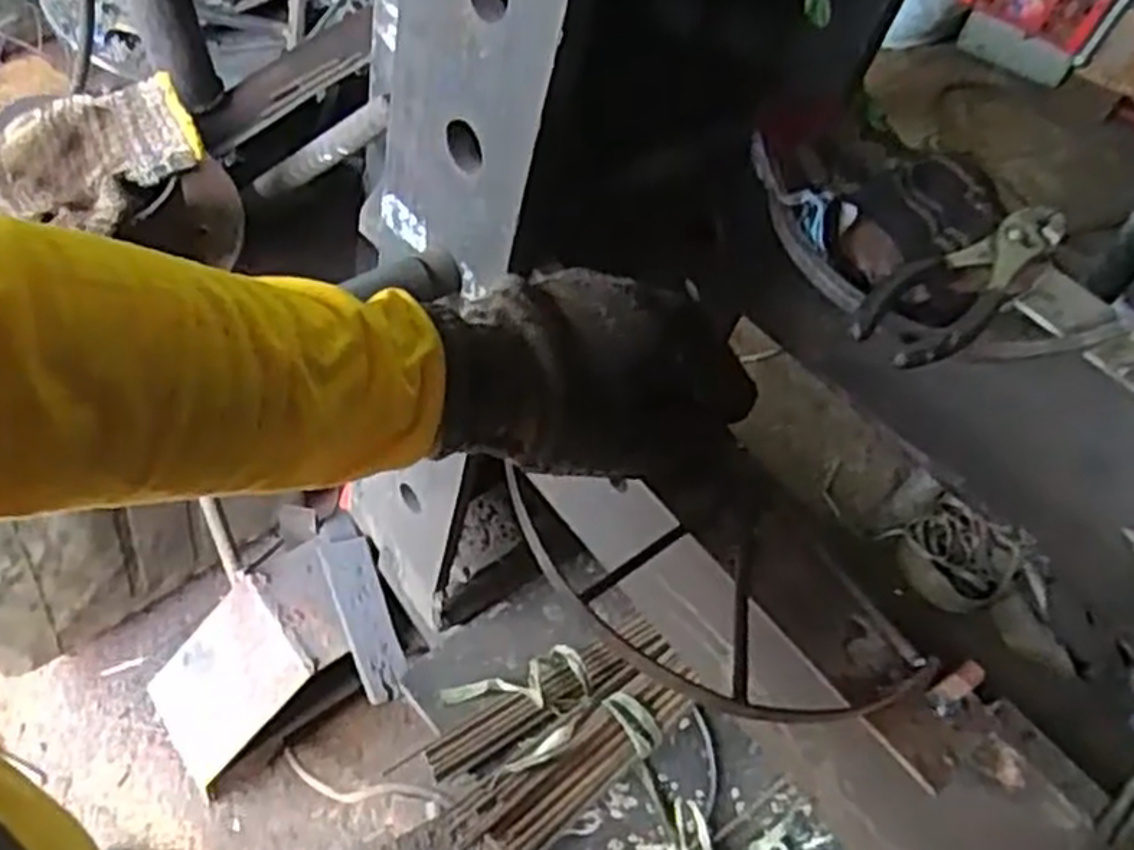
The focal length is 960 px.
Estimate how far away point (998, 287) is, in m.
0.552
